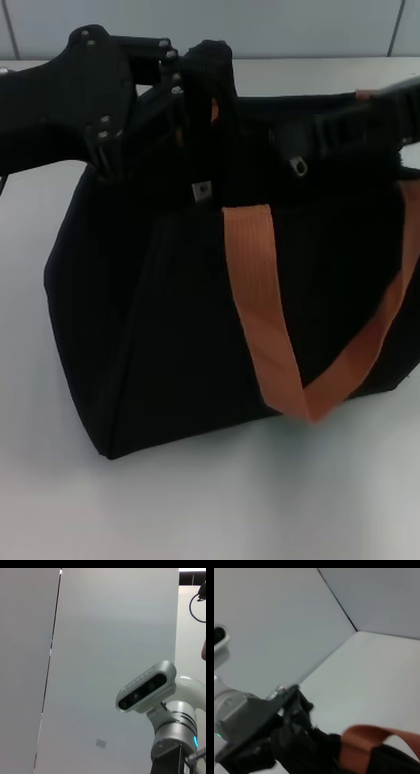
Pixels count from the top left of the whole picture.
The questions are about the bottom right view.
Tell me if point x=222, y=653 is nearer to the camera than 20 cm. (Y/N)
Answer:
N
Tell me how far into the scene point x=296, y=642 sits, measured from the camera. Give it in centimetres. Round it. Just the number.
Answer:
86
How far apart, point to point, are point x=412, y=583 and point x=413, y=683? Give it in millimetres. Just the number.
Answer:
197
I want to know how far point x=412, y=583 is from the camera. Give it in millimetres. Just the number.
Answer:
584
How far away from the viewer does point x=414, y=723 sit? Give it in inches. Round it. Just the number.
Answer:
20
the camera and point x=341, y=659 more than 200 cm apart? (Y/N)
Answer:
N
